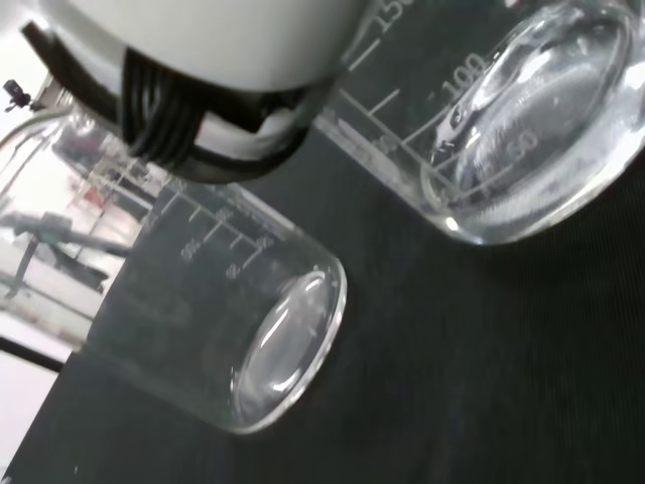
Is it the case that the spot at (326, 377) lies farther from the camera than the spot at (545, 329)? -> Yes.
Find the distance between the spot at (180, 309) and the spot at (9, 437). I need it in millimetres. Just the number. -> 869
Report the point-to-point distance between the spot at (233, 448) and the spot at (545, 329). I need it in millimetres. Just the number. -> 111
